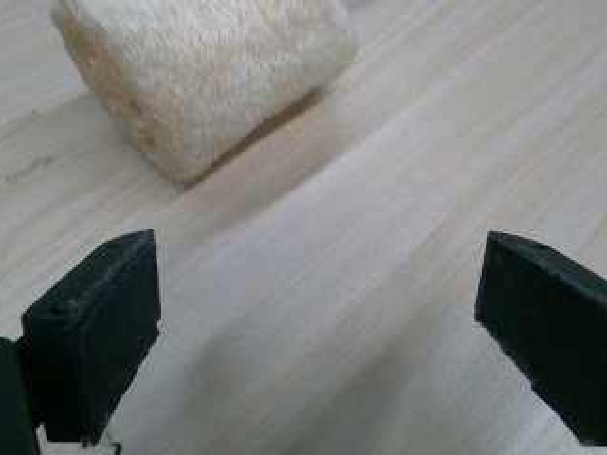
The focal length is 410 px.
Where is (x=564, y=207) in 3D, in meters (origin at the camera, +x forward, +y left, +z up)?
(0.152, -0.094, 0.007)

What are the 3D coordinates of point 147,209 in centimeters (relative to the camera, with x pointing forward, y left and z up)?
(14.3, 5.6, 0.6)

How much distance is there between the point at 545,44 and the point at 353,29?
115 millimetres

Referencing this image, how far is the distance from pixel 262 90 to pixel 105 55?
4.4 centimetres

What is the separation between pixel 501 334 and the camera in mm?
89

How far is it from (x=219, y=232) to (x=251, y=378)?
0.162 feet

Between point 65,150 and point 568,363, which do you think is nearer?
point 568,363

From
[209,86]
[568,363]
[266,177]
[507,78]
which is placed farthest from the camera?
[507,78]

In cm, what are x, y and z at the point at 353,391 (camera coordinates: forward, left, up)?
(11.8, -1.4, -4.7)

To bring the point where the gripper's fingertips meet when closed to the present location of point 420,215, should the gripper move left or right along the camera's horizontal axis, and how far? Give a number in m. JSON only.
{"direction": "right", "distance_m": 0.037}

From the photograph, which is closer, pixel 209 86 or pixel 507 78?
pixel 209 86

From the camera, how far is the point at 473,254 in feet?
0.462

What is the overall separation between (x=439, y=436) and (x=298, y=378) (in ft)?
0.134

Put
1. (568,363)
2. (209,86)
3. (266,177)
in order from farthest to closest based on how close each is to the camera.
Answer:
(266,177), (209,86), (568,363)

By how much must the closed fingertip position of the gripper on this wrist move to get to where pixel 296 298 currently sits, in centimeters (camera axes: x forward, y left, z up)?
(1.7, 0.7, -1.6)

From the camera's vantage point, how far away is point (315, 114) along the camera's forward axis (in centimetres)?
16.9

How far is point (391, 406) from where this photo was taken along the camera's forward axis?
0.382 feet

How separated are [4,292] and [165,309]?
2.09 inches

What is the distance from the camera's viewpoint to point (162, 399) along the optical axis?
114mm

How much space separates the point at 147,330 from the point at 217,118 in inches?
2.54

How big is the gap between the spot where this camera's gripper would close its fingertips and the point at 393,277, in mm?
35

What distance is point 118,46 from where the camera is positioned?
10.1cm

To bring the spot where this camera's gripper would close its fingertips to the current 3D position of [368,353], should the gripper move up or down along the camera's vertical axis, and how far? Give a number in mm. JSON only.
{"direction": "down", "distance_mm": 31}

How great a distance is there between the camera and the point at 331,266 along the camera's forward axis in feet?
0.446

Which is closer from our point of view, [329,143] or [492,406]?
[492,406]

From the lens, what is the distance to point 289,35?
0.121 metres

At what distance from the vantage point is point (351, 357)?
12.2cm
